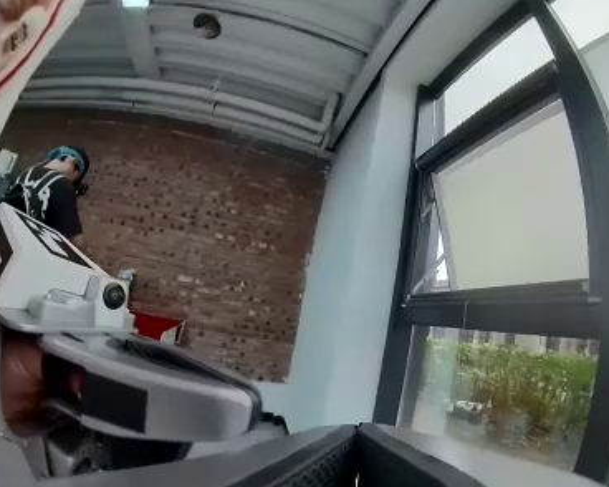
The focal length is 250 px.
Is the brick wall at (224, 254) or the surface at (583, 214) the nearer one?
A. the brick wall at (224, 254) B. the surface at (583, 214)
B
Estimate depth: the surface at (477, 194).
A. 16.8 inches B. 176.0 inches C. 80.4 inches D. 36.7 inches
D
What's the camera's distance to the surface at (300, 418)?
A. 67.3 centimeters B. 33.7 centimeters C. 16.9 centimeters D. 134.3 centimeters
D
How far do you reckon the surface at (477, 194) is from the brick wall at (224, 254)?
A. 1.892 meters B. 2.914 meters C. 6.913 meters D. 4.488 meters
A
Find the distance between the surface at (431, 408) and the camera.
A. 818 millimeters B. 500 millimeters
A
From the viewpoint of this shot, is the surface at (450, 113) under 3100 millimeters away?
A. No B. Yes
B
